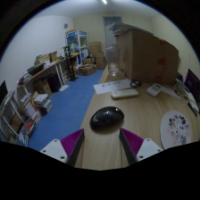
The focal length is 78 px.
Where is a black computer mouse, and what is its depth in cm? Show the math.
Position in the image: (107, 118)
Edge pixels: (91, 122), (121, 112)
Apparent size = √((121 - 91)² + (122 - 112)²) = 32 px
Actual size ≈ 9.3 cm
Distance from the camera = focal length × actual size / apparent size = 78 × 9.3 / 32 = 22.7 cm
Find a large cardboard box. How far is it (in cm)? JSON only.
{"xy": [147, 54], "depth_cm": 30.1}
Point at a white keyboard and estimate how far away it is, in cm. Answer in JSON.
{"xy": [124, 93], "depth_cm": 32.0}
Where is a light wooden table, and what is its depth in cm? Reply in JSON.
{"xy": [143, 111], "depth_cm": 24.6}
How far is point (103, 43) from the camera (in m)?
2.903
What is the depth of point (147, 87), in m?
0.374
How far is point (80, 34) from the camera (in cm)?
235.0
